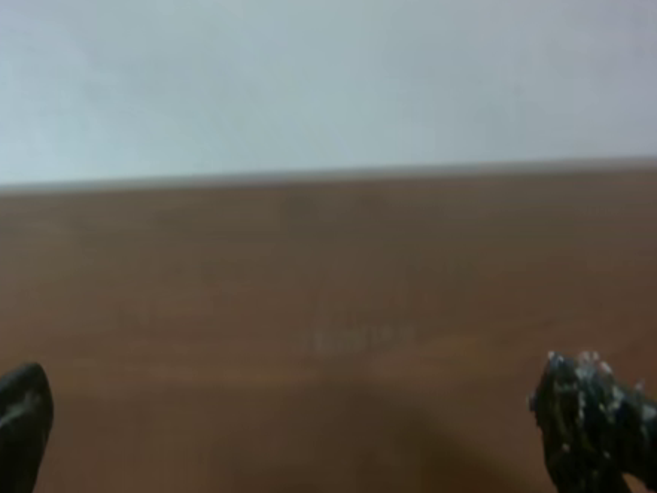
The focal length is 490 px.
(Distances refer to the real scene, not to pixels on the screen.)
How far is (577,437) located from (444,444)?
0.719 ft

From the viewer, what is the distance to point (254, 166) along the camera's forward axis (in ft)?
2.00

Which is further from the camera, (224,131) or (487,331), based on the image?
(224,131)

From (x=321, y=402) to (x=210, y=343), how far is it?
0.10 m

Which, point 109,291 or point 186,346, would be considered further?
point 109,291

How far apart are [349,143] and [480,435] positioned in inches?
15.63

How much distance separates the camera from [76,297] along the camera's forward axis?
1.329 ft

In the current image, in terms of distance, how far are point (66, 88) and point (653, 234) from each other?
0.65 meters

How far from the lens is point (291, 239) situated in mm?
491

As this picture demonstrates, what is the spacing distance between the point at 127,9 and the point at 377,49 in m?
0.28

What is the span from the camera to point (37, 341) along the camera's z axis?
14.04 inches

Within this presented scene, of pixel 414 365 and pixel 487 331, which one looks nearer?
pixel 414 365

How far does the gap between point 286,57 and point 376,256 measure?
0.850ft

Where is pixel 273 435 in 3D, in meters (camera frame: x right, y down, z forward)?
(-0.034, 0.114, 0.293)

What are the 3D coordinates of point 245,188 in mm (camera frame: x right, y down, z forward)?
(-105, -72, 595)

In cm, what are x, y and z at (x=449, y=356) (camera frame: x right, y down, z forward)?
(8.4, 7.7, 35.1)

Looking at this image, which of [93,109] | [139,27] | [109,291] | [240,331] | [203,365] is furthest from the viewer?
[93,109]

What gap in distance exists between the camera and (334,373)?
0.34m

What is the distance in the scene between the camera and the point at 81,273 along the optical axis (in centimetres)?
43.7

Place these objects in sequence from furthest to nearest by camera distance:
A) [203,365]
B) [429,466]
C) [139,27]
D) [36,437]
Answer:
1. [139,27]
2. [203,365]
3. [429,466]
4. [36,437]

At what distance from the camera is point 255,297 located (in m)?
0.41

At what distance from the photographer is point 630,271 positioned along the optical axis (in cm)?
44.2

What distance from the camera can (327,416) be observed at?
306 millimetres
